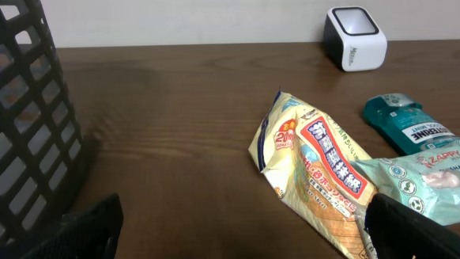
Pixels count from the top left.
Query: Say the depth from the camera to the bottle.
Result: roughly 303 mm
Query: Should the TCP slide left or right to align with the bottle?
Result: right
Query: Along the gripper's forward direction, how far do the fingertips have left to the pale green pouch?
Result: roughly 104 mm
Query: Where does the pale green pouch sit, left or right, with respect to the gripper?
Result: right
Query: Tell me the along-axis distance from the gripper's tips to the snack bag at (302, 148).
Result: roughly 142 mm
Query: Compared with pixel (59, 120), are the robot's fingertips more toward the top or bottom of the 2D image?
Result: bottom
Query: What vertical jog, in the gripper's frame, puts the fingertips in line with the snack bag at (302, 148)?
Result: 67 mm down
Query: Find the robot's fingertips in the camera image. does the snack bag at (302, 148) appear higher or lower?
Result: higher
